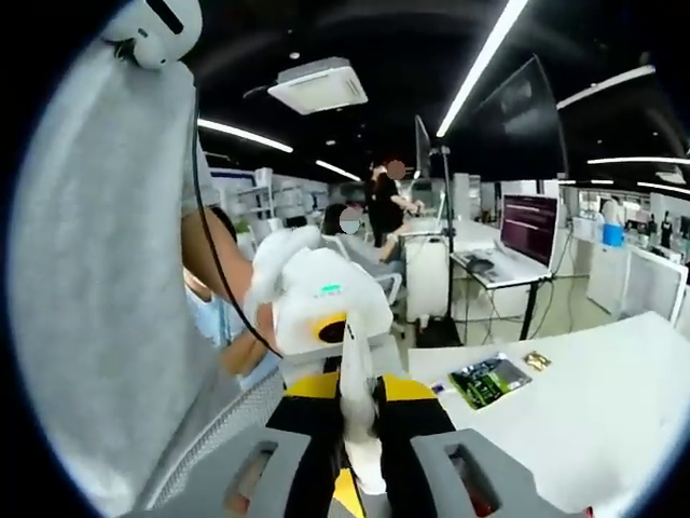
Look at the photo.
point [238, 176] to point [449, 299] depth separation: 2.83m.
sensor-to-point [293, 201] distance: 5.06m.
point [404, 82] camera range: 2.24m.
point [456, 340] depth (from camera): 1.52m.
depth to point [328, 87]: 2.00m.
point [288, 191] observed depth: 5.00m.
